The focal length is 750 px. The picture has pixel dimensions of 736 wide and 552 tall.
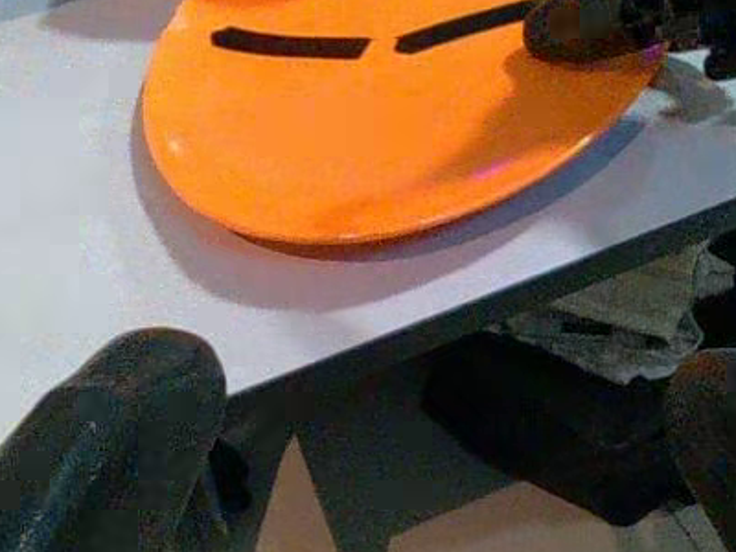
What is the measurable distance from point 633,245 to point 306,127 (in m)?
0.142

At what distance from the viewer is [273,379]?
241 millimetres

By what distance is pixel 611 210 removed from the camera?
266 mm

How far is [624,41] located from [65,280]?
0.223 metres

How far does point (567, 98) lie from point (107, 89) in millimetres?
222

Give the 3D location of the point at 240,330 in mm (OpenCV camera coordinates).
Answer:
(-43, 19, 256)

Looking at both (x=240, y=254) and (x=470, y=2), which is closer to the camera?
(x=240, y=254)

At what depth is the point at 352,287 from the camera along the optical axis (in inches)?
10.24

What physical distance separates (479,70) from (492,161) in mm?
62

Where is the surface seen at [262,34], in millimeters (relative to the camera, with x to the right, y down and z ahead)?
(-51, -118, 372)

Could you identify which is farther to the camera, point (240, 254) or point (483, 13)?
point (483, 13)

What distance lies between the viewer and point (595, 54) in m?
0.283

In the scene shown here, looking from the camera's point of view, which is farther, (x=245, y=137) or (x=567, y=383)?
(x=567, y=383)

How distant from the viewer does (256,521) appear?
2.983 ft

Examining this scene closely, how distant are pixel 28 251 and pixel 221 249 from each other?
82mm

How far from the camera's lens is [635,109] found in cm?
29.9

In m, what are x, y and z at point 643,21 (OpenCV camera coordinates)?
(0.095, -0.087, 0.259)

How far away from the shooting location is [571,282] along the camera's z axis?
26.0 centimetres

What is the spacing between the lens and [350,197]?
281mm

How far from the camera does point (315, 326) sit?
25.1cm

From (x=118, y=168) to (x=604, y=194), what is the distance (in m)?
0.201

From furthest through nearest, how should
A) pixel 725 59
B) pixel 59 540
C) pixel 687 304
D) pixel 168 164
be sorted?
1. pixel 687 304
2. pixel 168 164
3. pixel 725 59
4. pixel 59 540

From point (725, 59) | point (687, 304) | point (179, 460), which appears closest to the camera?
point (179, 460)
